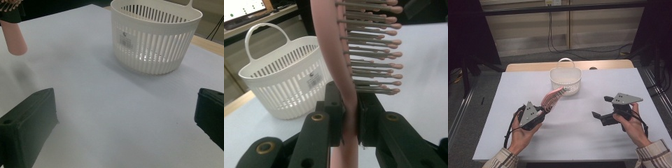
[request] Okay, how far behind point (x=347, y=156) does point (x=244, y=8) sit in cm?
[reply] Approx. 140.9 centimeters.
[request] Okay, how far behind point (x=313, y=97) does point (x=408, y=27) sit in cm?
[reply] Approx. 21.8 centimeters.
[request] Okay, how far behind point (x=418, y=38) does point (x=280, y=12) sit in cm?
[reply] Approx. 93.1 centimeters.
